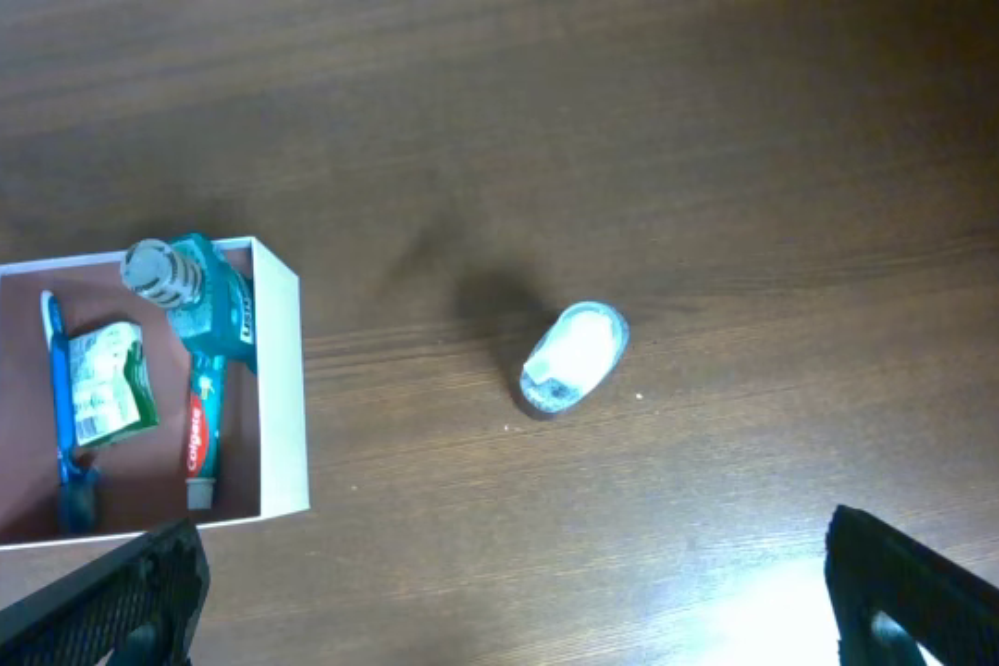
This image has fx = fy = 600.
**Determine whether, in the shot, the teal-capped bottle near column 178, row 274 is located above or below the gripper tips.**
Above

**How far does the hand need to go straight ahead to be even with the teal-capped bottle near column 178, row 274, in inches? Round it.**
Approximately 9 in

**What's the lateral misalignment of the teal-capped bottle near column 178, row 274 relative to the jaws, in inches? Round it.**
Left by 7 in

